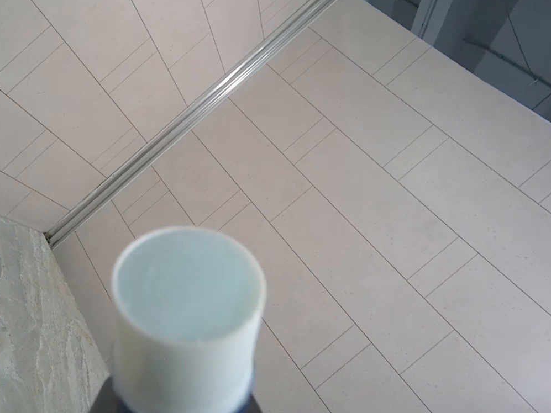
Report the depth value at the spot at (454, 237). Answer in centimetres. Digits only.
81.5
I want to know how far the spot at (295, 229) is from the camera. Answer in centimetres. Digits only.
82.7
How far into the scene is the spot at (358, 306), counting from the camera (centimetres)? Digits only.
78.3
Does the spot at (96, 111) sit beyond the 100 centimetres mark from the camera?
no
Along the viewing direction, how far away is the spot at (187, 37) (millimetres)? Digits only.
739
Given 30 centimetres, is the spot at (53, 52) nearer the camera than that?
no
